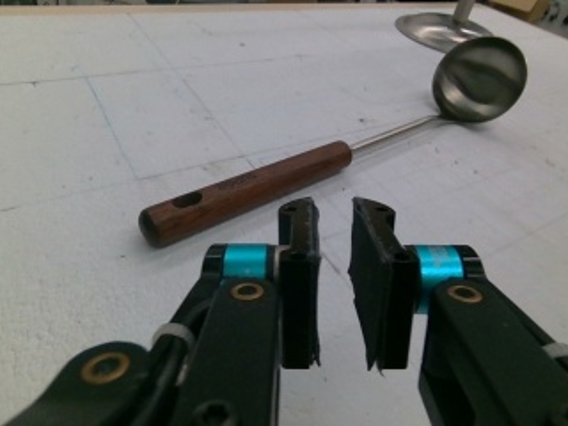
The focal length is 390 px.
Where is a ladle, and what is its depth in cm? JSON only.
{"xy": [480, 73], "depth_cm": 29.7}
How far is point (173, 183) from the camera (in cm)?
20.6
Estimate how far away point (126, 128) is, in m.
0.24
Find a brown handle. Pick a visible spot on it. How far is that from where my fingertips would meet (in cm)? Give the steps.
Where the fingertips would meet: at (331, 234), depth: about 11.2 cm
Brown handle: at (192, 212), depth: about 17.4 cm
Forward = object depth - fingertip depth = 17.4 - 11.2 = 6.2 cm
Right of the fingertips: about -5.7 cm
Down from the fingertips: about -0.6 cm
Distance = sqrt(forward^2 + right^2 + down^2) = sqrt(6.2^2 + (-5.7)^2 + (-0.6)^2) = 8.4 cm
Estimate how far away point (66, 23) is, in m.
0.34
